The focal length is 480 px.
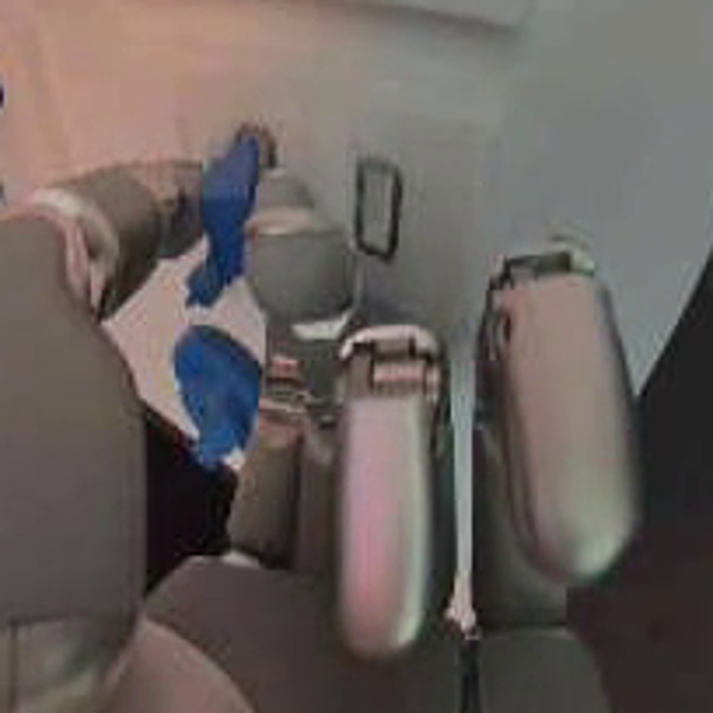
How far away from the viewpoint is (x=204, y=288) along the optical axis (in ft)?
0.516

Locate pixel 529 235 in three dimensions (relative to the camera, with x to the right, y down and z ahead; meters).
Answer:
(0.039, -0.020, 0.104)

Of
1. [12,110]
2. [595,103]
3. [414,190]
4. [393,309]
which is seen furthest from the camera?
[12,110]

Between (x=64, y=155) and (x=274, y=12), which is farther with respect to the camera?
(x=64, y=155)

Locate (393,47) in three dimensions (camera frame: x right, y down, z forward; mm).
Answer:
(10, -51, 93)

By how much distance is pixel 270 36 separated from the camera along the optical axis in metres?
0.102

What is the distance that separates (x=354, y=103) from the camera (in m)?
0.101

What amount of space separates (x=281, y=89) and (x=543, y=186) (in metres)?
0.063

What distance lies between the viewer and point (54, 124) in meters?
0.161

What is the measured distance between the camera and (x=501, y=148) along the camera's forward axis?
0.096 metres

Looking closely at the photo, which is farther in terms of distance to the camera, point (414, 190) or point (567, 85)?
point (414, 190)

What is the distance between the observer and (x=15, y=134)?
16.8 cm

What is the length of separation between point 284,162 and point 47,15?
111 millimetres

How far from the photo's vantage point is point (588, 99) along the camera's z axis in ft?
0.272

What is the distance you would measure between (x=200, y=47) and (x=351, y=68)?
45 mm

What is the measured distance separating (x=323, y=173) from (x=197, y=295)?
6.7 cm

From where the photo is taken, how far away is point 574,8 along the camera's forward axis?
0.245ft
